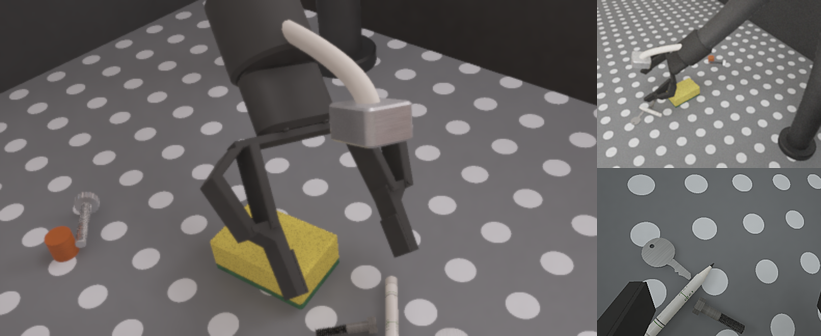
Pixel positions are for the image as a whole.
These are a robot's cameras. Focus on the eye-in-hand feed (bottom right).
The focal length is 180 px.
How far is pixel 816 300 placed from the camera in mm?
181

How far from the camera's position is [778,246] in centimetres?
19.6

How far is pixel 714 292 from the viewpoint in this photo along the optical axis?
0.570ft

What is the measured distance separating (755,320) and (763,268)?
5.2 cm

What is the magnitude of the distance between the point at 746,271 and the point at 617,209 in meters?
0.139

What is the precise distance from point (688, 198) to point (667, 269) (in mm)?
81

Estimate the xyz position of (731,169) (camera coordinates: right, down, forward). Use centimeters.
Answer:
(2.9, -10.4, 22.3)

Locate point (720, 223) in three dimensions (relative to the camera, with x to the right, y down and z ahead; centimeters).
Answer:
(1.3, -3.1, 19.7)

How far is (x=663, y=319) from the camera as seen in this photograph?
0.154 metres

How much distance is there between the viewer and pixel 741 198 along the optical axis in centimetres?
21.1

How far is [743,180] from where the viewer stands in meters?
0.220

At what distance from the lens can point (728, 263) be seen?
18.4cm

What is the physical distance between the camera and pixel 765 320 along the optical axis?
0.558 ft

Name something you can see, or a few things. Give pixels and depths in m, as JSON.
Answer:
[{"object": "key", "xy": [663, 256], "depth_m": 0.176}, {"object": "bolt", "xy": [717, 316], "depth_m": 0.158}, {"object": "pen", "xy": [675, 306], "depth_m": 0.158}]
